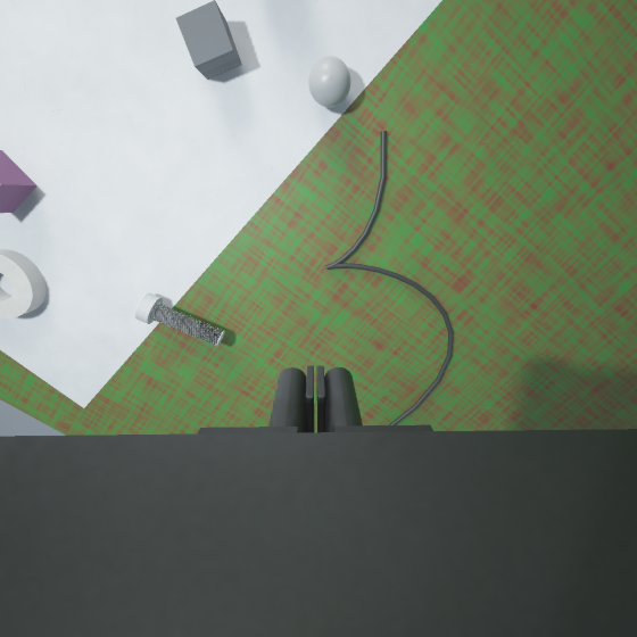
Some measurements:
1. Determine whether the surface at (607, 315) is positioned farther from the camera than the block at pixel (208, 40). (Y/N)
Y
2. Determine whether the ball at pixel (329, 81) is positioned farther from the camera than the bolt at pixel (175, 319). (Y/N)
N
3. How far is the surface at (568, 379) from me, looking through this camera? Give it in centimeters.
41.0 cm
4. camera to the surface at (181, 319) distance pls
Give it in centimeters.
36.8 cm
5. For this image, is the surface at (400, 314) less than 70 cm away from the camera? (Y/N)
Y
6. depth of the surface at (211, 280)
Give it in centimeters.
37.5 cm
